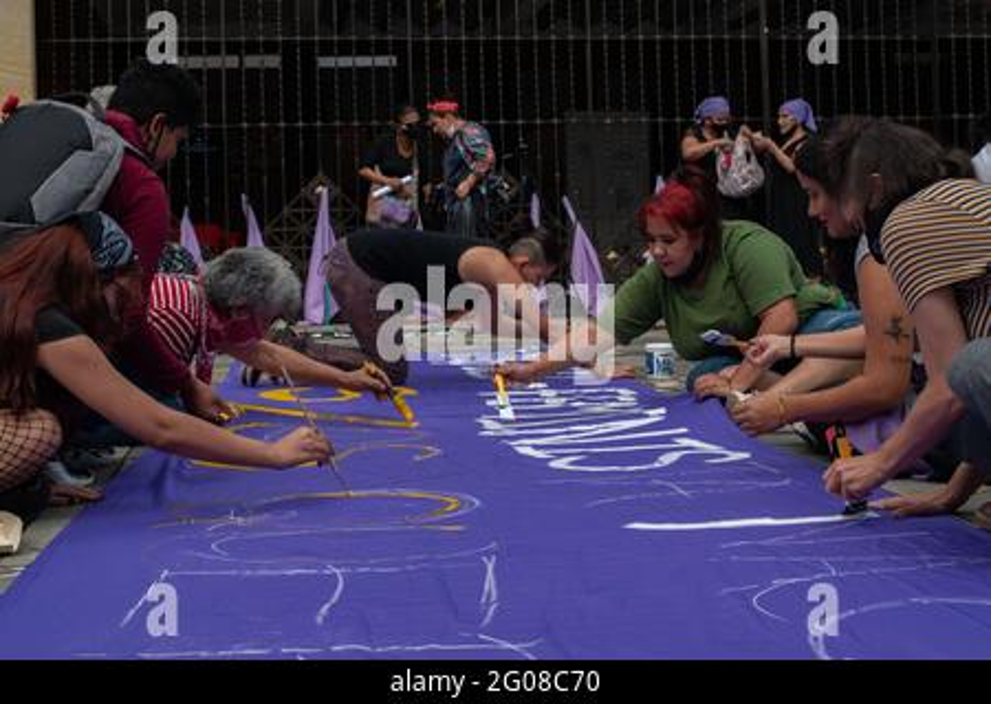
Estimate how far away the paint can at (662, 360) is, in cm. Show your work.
Edges: (660, 342), (660, 379)
Real span ≈ 13.9 cm
Apparent span = 379 - 342 = 37 px
Focal length ≈ 1500 px
Distance = focal length · real span / apparent span = 1500 · 13.9 / 37 = 563.5 cm
